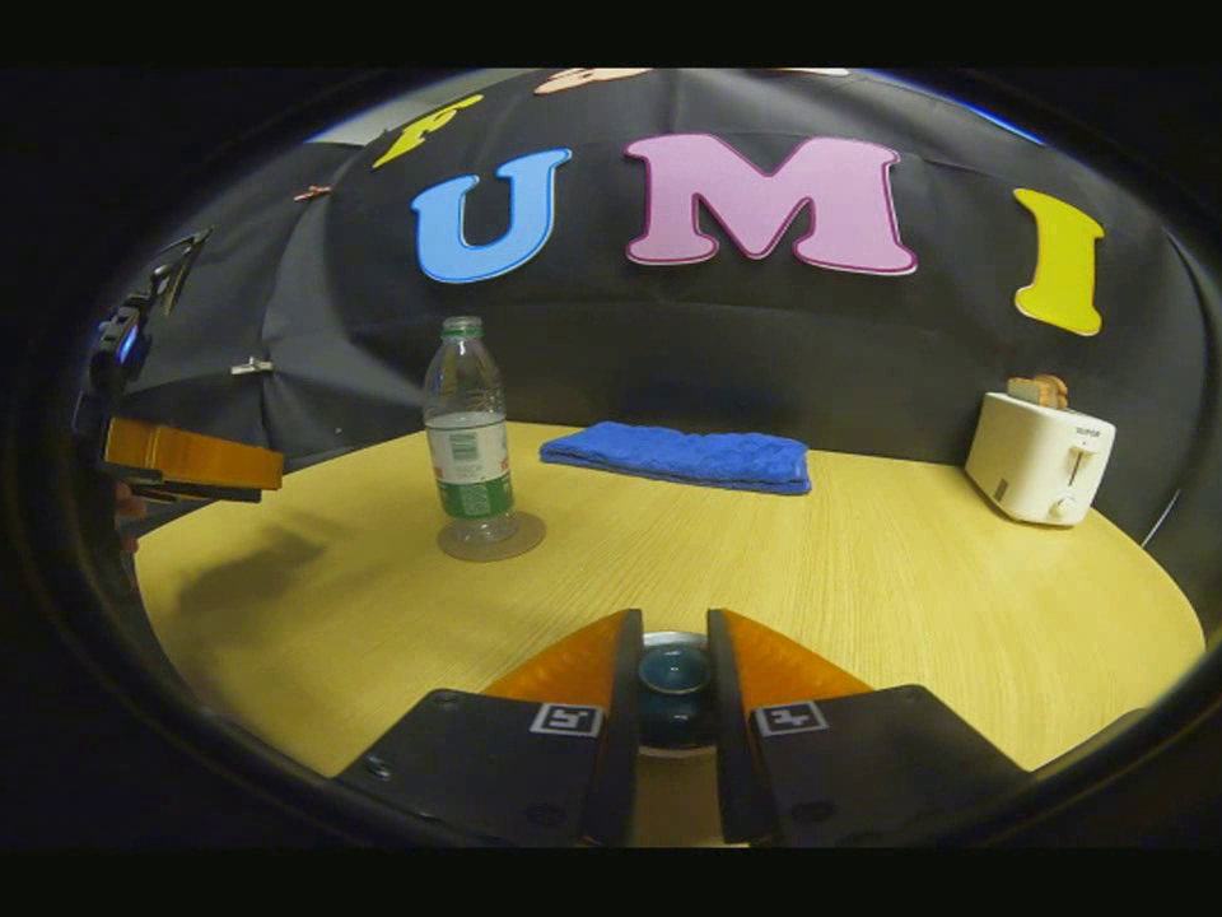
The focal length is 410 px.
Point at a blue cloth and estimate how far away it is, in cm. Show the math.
Pixel: (723, 460)
Endpoints: (548, 441), (806, 467)
Apparent span = sqrt((806 - 548)^2 + (467 - 441)^2) = 259 px
Actual span ≈ 37.5 cm
Depth = focal length * actual span / apparent span = 410 * 37.5 / 259 = 59.4 cm
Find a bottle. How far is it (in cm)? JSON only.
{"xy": [462, 409], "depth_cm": 28.7}
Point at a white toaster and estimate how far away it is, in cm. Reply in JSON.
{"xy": [1022, 475], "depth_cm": 35.9}
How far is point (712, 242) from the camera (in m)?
0.49
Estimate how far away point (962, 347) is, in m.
0.46
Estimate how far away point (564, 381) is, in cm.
69.9
